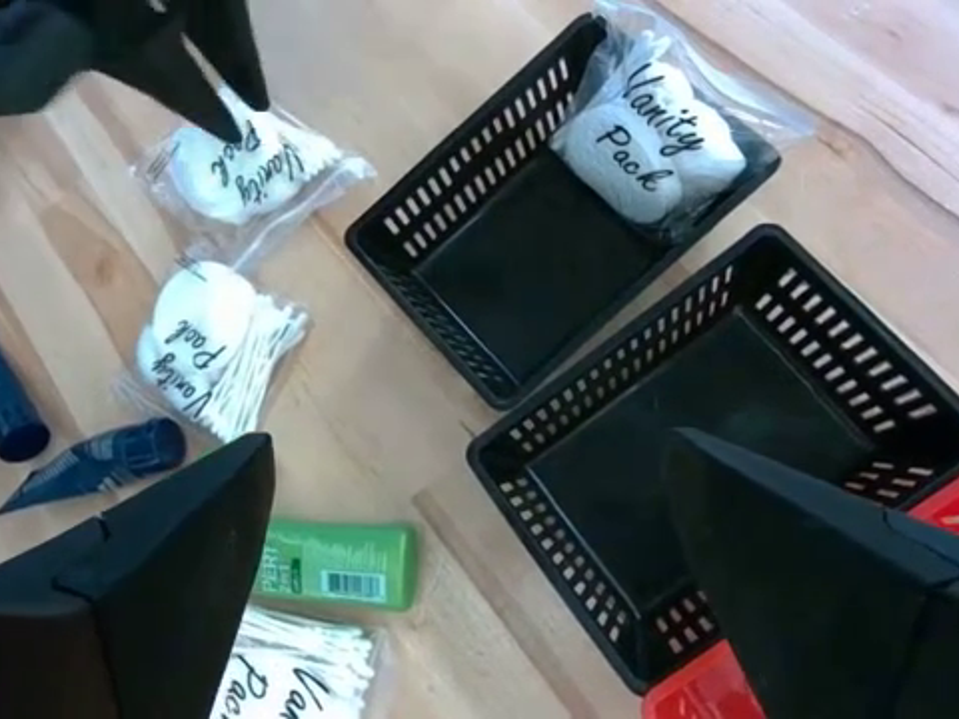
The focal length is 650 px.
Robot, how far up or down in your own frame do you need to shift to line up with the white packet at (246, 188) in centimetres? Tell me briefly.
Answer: Go 1.6 cm up.
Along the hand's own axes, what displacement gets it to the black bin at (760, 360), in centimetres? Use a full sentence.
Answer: Go 14.1 cm to the right, 4.9 cm down and 17.7 cm forward.
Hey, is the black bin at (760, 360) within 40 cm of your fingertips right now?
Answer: Yes
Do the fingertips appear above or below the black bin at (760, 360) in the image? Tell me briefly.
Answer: In the image, the fingertips are below the black bin at (760, 360).
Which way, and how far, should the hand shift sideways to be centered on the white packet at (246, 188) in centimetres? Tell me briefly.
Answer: Around 10.9 cm to the left.
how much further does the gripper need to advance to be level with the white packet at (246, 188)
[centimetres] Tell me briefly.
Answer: Roughly 27.5 cm.
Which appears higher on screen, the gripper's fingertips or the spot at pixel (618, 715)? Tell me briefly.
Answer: The gripper's fingertips are higher in the camera image.
